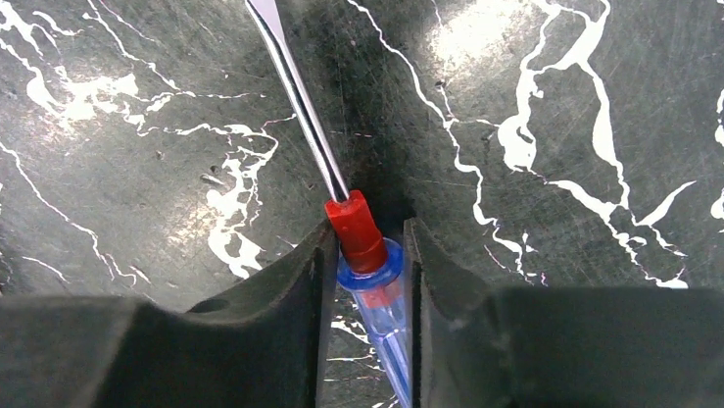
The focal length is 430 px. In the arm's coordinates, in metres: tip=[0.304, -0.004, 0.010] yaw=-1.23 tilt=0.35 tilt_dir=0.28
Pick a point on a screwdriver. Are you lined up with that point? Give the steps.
Screwdriver: pixel (368, 271)
Where the gripper would land: (369, 227)
Error right in the picture ≈ -0.001 m
Error up in the picture ≈ -0.008 m
Picture right, in the arm's axes = (cos(yaw), sin(yaw)) = (cos(-1.23), sin(-1.23)) = (0.334, -0.942)
Picture up, in the arm's axes = (-sin(yaw), cos(yaw)) = (0.942, 0.334)
Move = error right · picture right + error up · picture up = -0.001 · (0.334, -0.942) + (-0.008) · (0.942, 0.334) = (-0.008, -0.002) m
Target = tip + move = (0.304, -0.004) + (-0.008, -0.002) = (0.296, -0.006) m
Distance to move = √((-0.008)² + (-0.002)²) = 0.008 m
Lined up (within 0.02 m)? 0.008 < 0.02, so yes
